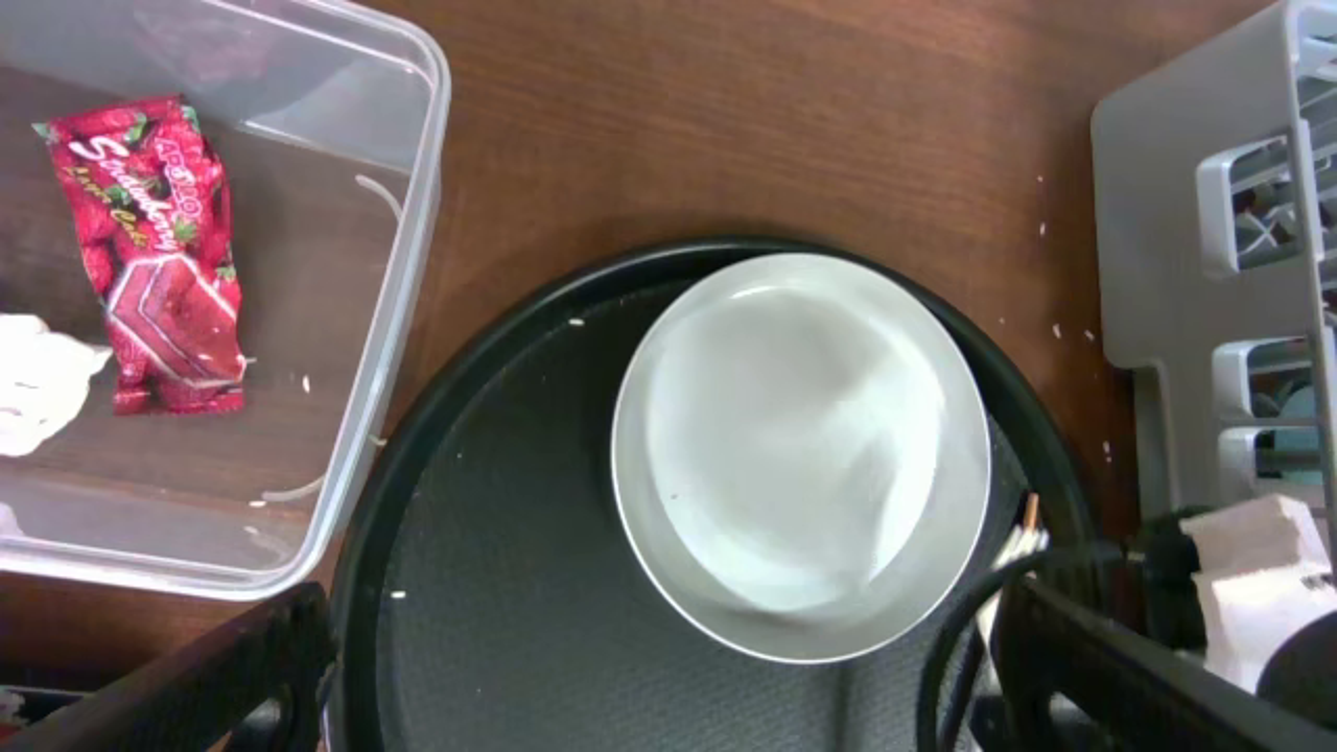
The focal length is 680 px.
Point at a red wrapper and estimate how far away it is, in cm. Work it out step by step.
Position in the image: (163, 251)
Opposite edges: (120, 108), (203, 412)
Size in the image = sqrt((203 - 120)^2 + (412 - 108)^2) = 315 px
Real size ≈ 13.0 cm
Depth = focal length * real size / size in the image = 680 * 13.0 / 315 = 28.1 cm
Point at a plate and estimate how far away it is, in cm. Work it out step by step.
Position in the image: (805, 481)
Opposite edges: (802, 253), (802, 663)
Size in the image = 663 - 253 = 410 px
Real size ≈ 18.9 cm
Depth = focal length * real size / size in the image = 680 * 18.9 / 410 = 31.3 cm
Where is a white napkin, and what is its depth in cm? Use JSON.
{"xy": [32, 387], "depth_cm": 25.3}
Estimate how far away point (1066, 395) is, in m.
0.374
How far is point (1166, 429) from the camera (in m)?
0.344
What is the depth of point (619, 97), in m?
0.342
